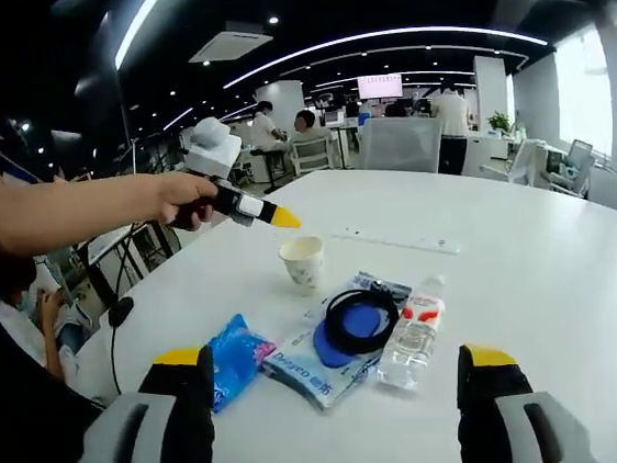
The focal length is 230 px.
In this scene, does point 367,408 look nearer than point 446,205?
Yes

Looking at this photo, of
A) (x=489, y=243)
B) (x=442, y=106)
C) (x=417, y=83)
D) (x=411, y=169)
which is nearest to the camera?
(x=489, y=243)

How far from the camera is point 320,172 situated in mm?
1182

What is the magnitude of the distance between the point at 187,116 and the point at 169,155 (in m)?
1.158

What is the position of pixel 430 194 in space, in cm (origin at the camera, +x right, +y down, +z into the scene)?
(40.0, -12.7, 68.8)

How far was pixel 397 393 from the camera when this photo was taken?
0.208 m

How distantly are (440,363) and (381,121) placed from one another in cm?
119.0

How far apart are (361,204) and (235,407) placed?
630 mm

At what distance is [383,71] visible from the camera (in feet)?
15.920

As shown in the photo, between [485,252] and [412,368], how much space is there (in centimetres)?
32.9

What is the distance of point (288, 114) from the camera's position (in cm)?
540.1

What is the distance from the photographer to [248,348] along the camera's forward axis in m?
0.280

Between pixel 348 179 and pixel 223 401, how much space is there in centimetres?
92.2

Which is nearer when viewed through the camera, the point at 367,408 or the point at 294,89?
the point at 367,408

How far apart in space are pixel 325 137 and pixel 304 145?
28.6cm

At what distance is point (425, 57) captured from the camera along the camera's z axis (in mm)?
3911

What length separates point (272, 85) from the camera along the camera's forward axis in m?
5.135

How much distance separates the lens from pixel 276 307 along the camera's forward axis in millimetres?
388

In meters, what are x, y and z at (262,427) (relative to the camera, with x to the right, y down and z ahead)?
(-0.062, 0.229, 0.200)

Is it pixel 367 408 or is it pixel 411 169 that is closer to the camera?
pixel 367 408

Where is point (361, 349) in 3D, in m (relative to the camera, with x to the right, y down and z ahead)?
(0.065, 0.149, 0.261)

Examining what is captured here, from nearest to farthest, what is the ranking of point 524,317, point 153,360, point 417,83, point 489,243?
point 524,317, point 153,360, point 489,243, point 417,83

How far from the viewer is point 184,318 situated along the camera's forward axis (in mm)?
399
